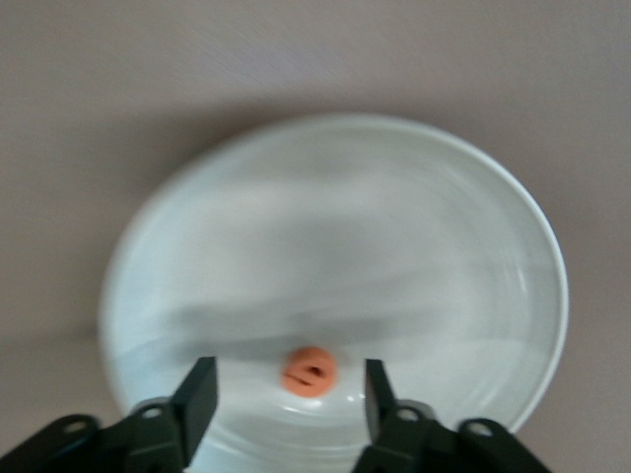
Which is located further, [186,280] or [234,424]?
[234,424]

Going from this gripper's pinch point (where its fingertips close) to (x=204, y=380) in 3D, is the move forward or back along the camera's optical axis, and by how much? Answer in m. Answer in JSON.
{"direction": "back", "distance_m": 0.025}

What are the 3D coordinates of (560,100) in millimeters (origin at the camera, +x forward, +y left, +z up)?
(160, -103, 58)

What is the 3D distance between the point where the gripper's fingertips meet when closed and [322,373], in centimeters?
2.9

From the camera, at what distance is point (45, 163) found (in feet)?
0.509

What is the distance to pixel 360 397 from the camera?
7.92 inches

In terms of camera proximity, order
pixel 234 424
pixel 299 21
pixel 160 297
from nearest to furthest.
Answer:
1. pixel 299 21
2. pixel 160 297
3. pixel 234 424

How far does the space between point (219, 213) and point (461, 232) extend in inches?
4.22

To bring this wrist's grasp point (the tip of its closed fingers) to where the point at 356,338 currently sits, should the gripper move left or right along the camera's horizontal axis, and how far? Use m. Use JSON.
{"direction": "right", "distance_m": 0.030}

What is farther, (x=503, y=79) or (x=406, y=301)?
(x=406, y=301)

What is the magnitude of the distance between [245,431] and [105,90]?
17.3 cm

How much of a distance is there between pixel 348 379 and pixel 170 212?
0.121 meters

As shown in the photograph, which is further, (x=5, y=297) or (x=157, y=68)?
(x=5, y=297)

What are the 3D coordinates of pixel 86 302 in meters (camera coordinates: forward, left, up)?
(0.177, 0.108, -0.030)

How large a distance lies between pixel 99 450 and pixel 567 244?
205 mm

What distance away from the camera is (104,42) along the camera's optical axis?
0.467ft

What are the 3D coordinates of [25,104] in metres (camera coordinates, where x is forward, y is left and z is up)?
(0.148, 0.114, 0.052)

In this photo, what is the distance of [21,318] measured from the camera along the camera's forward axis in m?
0.178

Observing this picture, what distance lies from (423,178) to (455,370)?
0.339 ft

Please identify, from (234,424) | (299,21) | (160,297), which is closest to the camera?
(299,21)

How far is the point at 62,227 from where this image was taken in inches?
6.47

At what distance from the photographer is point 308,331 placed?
186mm

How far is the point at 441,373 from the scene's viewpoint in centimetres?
19.8

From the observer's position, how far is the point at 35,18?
138mm

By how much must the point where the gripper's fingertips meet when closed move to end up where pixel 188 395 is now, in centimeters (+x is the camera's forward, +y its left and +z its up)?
(-3.8, 3.2, 0.8)

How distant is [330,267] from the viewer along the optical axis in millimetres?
175

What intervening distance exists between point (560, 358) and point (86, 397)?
0.253 meters
